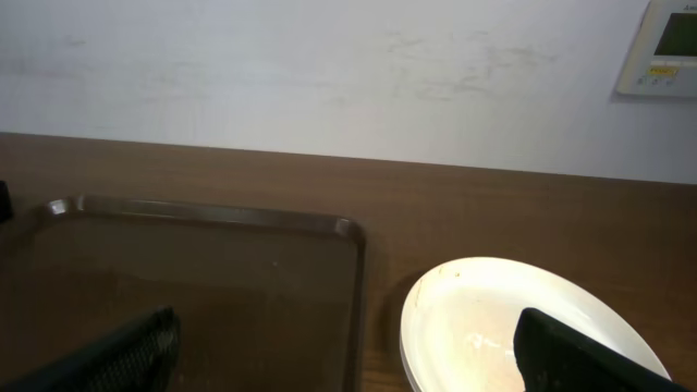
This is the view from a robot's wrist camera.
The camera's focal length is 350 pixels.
Question: Estimate depth: pixel (x=364, y=340). Report lengths in centimeters. No need to be exact.
Answer: 29 cm

Question: Estimate depth: pixel (x=155, y=195). Report lengths in centimeters. No need to be exact.
Answer: 50 cm

Question: Estimate depth: pixel (x=381, y=369). Report lengths in centimeters. No need to be exact.
Answer: 27 cm

Question: Estimate depth: pixel (x=514, y=78). Report lengths in centimeters. No need to be exact.
Answer: 54 cm

Question: Estimate depth: pixel (x=443, y=311). Report lengths in centimeters. No need to be exact.
Answer: 31 cm

